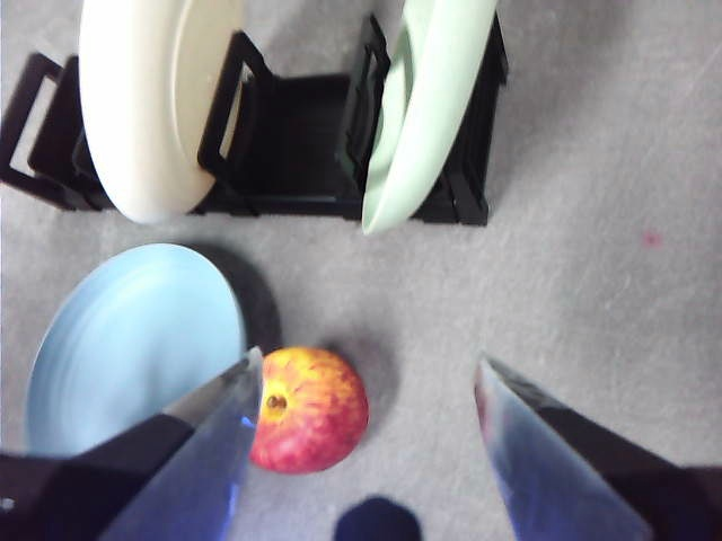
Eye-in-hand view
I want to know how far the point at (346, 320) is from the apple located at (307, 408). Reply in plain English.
That's roughly 0.090m.

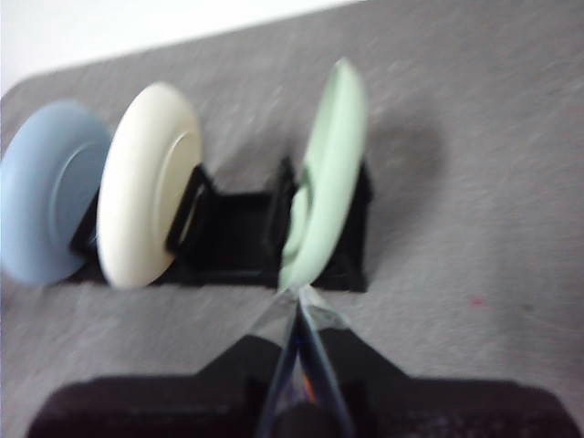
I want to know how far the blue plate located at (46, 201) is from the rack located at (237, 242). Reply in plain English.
That's roughly 0.187m.

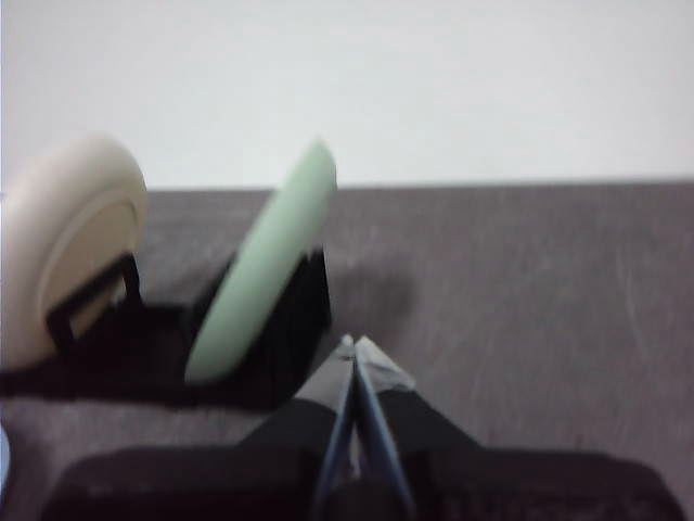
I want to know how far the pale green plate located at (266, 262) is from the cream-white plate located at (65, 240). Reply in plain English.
That's roughly 0.160m.

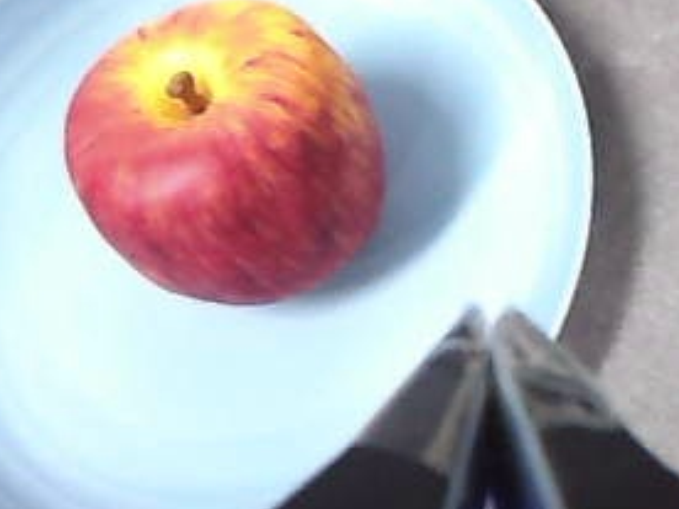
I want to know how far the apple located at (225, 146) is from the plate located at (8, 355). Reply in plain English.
That's roughly 0.104m.

